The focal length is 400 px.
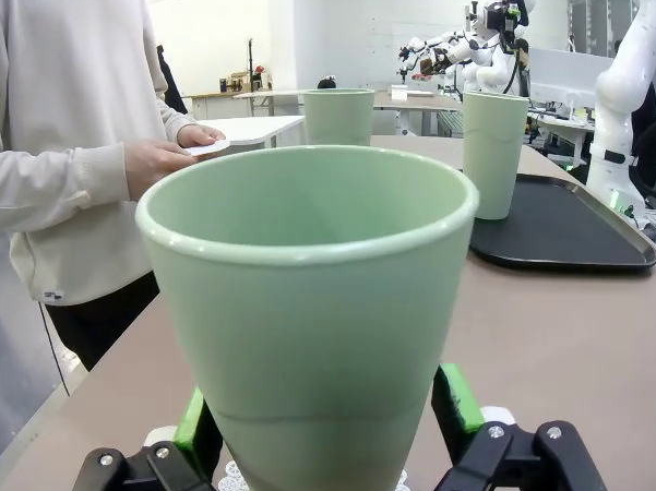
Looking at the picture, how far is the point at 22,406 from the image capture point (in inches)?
44.03

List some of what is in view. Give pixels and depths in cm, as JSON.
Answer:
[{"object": "tray", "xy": [559, 235], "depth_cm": 43.5}]

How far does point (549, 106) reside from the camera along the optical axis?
219.2 centimetres

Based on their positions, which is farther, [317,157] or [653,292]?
[653,292]

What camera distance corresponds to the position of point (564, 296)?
0.32 meters

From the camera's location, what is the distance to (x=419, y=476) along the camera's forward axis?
17.9 centimetres

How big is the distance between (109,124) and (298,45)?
3.59 m

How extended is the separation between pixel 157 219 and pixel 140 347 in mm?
237

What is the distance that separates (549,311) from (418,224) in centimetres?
26.4

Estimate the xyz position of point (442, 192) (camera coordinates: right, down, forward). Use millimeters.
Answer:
(29, -13, 97)

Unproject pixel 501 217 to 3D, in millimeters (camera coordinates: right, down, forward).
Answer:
(226, -36, 480)

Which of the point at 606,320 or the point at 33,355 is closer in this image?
the point at 606,320

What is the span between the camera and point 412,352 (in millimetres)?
75

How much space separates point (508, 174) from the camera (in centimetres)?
44.7

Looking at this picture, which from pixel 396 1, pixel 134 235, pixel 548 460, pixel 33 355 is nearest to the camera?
pixel 548 460

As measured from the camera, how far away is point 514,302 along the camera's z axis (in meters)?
0.32

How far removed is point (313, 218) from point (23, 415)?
1637 millimetres

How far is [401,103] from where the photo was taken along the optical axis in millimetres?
2273
